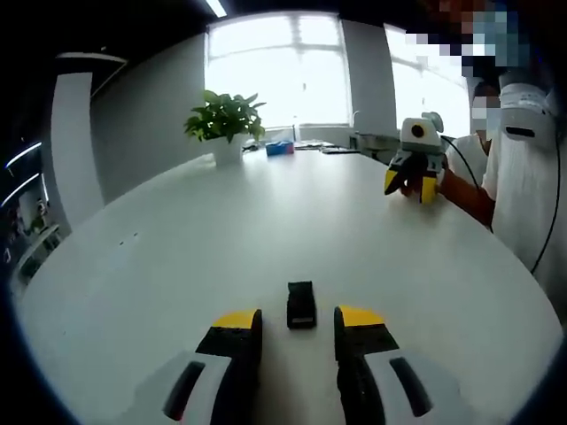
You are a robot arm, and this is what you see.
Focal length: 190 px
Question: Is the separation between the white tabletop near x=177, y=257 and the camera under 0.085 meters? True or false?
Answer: False.

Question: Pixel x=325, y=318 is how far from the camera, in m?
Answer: Approximately 0.125 meters.

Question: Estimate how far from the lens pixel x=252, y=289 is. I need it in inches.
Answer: Approximately 6.1 inches.

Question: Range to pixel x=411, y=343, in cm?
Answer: Approximately 9.1 centimeters.

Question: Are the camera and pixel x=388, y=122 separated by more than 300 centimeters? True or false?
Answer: False.

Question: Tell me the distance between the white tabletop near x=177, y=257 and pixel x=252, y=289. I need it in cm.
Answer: Approximately 11.8 centimeters.

